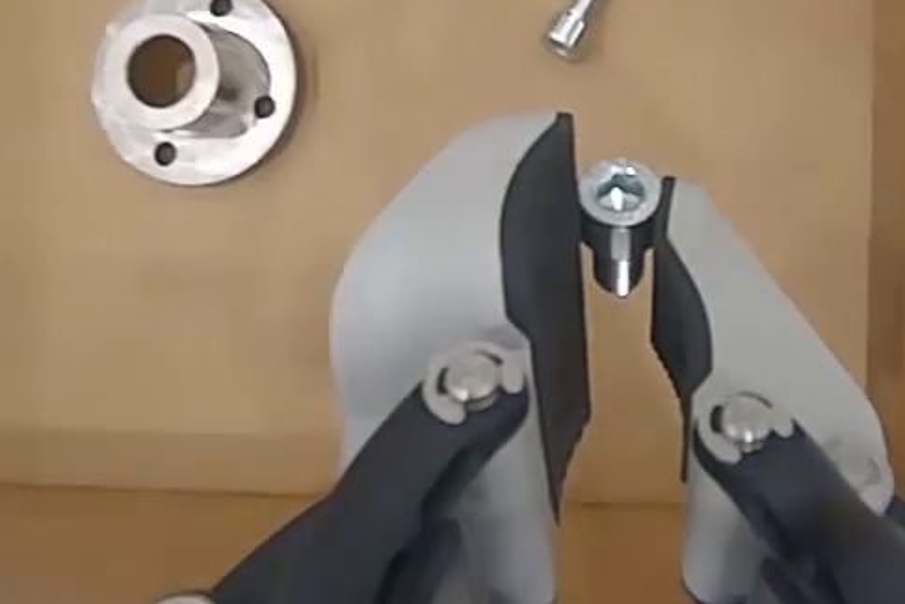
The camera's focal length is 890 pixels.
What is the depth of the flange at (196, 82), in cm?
23.7
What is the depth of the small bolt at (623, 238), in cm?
13.1
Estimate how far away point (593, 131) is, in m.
0.23
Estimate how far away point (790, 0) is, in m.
0.23
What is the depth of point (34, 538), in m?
0.21
